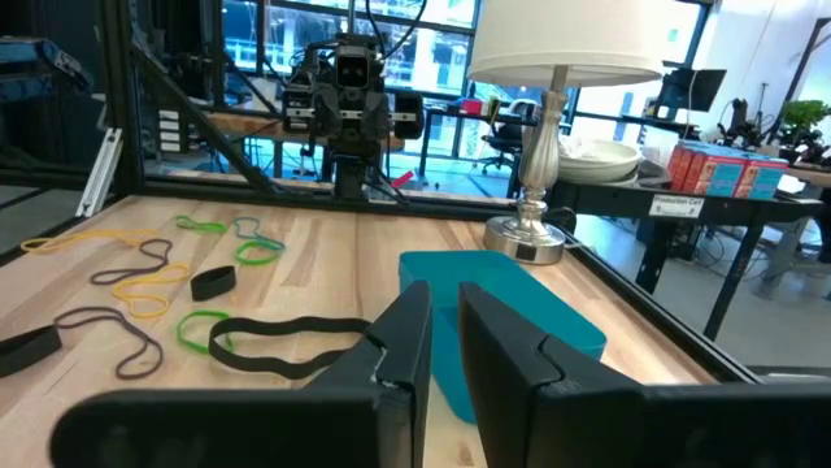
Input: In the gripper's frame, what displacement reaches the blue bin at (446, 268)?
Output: Right: 1.0 in, then down: 5.7 in, then forward: 12.8 in
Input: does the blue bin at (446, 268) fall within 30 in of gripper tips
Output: Yes
